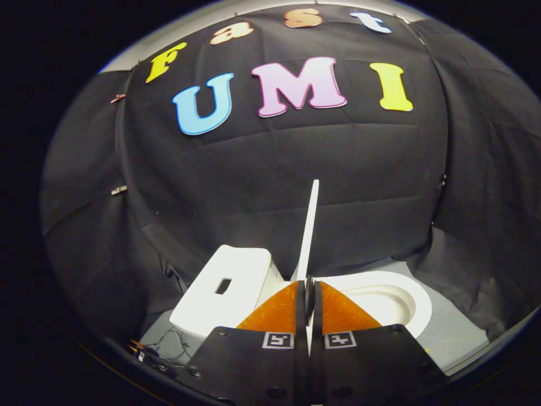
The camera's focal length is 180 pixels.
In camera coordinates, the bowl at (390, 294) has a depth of 0.46 m.
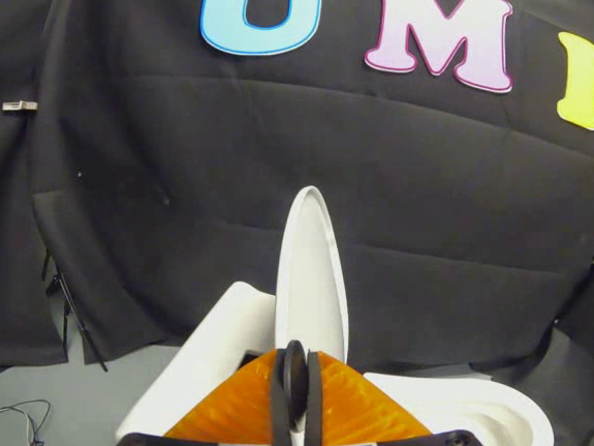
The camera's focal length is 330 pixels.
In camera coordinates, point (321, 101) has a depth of 0.73 m.
